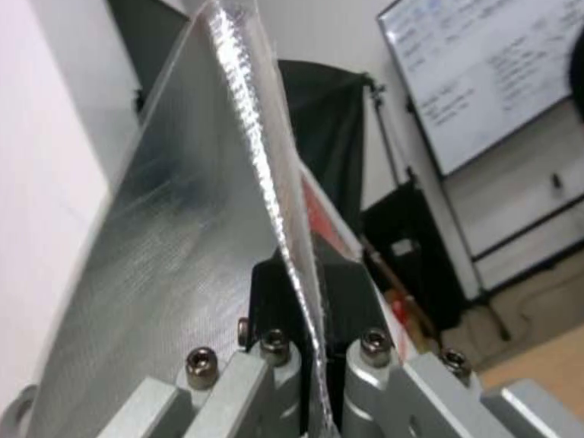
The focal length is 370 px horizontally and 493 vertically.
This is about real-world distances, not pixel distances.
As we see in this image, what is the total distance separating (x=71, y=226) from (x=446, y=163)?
2048 mm

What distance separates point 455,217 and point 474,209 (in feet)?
0.619

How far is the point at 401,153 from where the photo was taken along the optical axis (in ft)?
8.237

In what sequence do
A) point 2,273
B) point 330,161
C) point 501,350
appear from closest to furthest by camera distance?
point 2,273 → point 330,161 → point 501,350

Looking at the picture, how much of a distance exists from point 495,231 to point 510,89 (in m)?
0.730

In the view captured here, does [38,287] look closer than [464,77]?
Yes

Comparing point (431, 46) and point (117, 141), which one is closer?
point (117, 141)

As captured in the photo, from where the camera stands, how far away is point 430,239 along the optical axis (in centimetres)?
256.7

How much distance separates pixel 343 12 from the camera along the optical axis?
2.462 m

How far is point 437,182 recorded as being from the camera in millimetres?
2494

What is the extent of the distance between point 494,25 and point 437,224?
946 mm

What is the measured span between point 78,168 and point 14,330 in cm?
42.6

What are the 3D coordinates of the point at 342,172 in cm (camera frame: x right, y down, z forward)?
(17.8, -12.3, 132.9)

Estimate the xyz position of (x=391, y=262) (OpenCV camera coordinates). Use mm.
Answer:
(705, 236, 2671)

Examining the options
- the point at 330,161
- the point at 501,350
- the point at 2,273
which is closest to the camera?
the point at 2,273

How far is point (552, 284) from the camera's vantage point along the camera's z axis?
2.342m

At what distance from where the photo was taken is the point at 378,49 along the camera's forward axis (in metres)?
2.457

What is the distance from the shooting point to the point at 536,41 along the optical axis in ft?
6.985

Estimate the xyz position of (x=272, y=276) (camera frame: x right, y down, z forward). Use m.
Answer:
(-0.006, 0.013, 0.111)

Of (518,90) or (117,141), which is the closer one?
(117,141)

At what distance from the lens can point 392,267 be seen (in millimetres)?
2675

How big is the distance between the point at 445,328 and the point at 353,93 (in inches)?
70.66

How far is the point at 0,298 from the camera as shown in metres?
1.006
